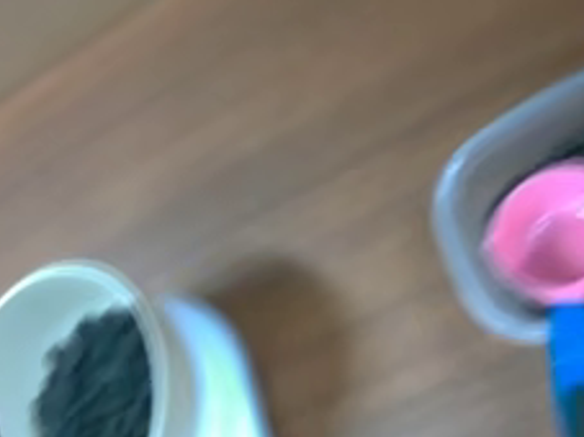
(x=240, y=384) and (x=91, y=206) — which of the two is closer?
(x=240, y=384)

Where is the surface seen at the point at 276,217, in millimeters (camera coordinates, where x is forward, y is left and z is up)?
(583, 9, 2)

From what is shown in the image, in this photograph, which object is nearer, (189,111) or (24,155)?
(189,111)

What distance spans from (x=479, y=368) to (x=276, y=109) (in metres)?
0.239

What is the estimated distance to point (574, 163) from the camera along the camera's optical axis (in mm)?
439

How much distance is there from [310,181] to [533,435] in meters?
0.222

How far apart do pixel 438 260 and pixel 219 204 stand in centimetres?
17.7

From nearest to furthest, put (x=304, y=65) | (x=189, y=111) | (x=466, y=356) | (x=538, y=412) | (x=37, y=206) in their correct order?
(x=538, y=412), (x=466, y=356), (x=304, y=65), (x=189, y=111), (x=37, y=206)

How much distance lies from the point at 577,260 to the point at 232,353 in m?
0.231

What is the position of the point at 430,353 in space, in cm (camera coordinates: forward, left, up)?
(50.0, -8.4, -8.0)

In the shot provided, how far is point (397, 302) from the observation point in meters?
0.519

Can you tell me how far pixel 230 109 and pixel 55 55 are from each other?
0.201 metres

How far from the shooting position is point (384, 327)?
1.708ft

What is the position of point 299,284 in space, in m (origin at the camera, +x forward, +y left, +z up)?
(0.560, -0.007, -0.042)

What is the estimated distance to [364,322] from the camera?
0.529m

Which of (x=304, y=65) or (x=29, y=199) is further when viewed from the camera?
(x=29, y=199)

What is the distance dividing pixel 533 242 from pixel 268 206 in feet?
0.683

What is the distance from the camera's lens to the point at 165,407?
0.469m

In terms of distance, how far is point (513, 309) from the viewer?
1.412ft

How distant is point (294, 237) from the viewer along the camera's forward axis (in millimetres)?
571

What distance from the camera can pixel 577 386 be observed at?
1.183 feet

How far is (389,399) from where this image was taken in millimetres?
507

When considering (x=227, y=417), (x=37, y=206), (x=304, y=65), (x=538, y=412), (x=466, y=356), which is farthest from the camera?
(x=37, y=206)
